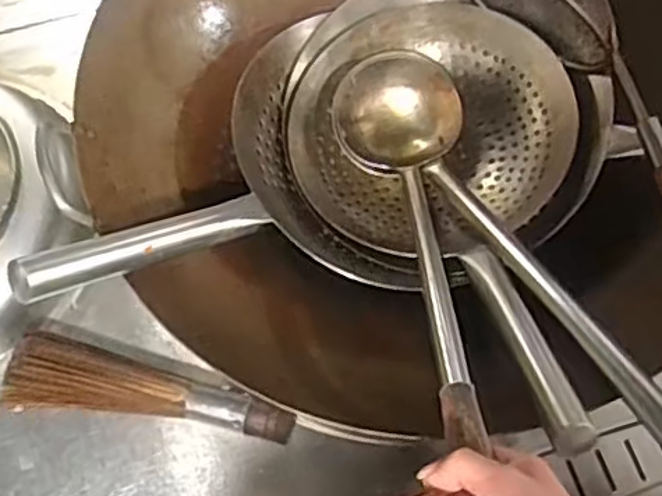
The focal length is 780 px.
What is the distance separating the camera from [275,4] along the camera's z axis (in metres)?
0.819

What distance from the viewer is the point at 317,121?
0.814 metres

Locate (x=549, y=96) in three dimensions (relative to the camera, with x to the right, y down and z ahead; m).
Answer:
(0.218, -0.151, 0.768)

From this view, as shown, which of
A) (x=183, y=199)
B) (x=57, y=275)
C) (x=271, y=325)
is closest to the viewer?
(x=57, y=275)

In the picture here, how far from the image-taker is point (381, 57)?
2.674 feet

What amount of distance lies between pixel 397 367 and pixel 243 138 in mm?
257

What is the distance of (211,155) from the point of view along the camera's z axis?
769 mm

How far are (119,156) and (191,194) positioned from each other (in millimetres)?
78

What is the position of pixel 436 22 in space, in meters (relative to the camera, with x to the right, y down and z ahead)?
(0.112, -0.237, 0.815)

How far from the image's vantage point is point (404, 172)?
0.774 meters

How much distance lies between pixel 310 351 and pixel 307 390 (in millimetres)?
70

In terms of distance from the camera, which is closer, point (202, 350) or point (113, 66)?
point (202, 350)

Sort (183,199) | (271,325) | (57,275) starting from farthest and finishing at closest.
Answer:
(183,199) → (271,325) → (57,275)

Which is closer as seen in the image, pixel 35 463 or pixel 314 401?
pixel 314 401

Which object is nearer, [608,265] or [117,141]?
[117,141]

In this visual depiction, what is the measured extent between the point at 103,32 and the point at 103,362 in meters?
0.304

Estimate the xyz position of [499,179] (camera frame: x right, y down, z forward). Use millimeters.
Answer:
(173, -71, 791)

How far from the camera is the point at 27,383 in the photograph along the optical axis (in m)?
0.754

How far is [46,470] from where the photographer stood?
75.4cm

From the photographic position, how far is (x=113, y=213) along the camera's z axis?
64.3cm

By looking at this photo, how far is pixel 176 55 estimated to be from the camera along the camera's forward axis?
764 mm

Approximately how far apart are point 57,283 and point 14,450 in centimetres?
31.2

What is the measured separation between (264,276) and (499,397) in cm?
25.0
